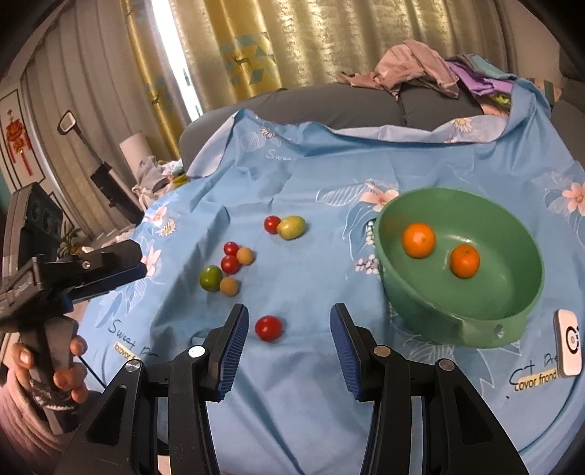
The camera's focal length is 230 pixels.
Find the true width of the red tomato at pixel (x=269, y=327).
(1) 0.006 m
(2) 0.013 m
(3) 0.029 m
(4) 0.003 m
3
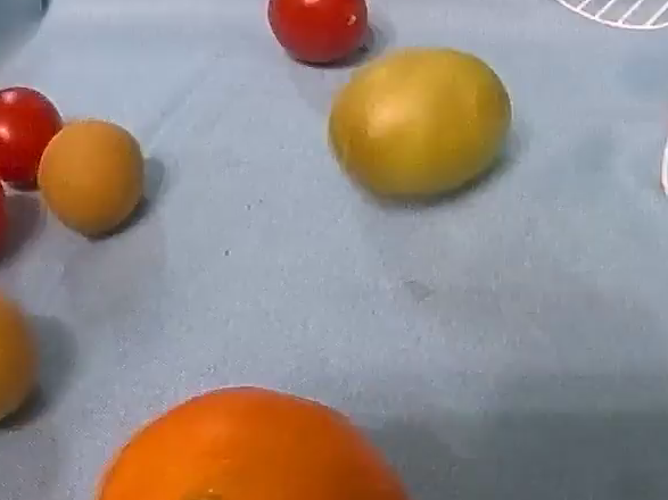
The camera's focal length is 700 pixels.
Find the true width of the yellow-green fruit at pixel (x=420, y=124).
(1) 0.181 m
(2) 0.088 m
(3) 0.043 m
3
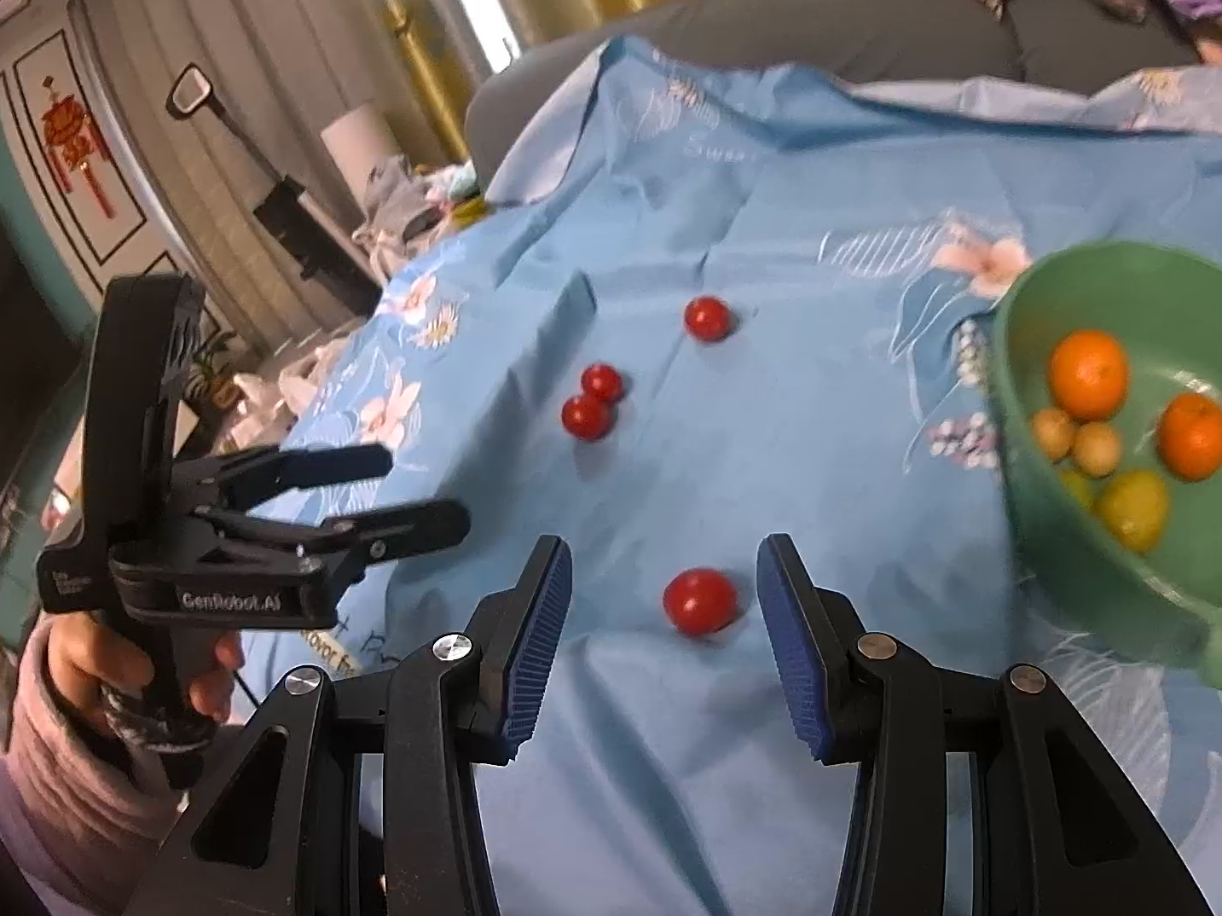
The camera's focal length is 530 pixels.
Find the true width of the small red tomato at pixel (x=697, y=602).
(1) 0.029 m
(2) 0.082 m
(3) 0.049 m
1
